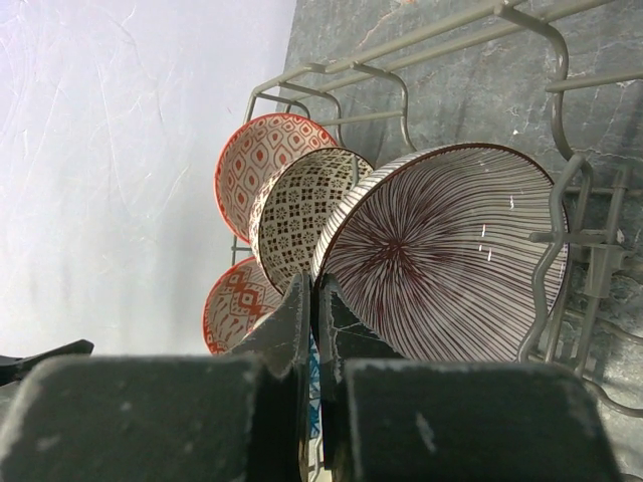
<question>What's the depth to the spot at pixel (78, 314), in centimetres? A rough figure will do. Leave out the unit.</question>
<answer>65</answer>
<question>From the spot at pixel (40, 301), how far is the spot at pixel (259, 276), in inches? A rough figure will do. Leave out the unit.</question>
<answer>18</answer>
